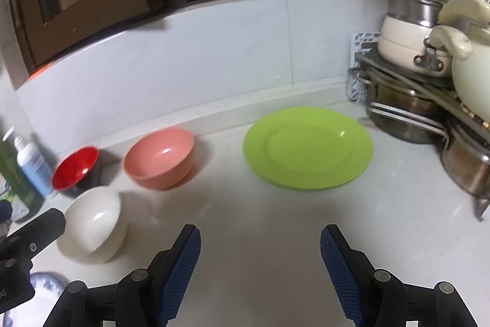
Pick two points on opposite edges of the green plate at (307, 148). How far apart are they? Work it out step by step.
Real span ≈ 21.9 cm
Edges: (242, 148), (373, 148)
Span in the image = 373 - 242 = 131 px
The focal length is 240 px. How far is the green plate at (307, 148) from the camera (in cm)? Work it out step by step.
Distance = focal length * real span / span in the image = 240 * 21.9 / 131 = 40.1 cm
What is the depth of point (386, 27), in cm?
34.0
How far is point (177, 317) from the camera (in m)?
0.213
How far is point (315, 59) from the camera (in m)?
0.451
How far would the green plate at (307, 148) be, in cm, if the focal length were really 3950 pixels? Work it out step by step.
Distance = focal length * real span / span in the image = 3950 * 21.9 / 131 = 660.3 cm
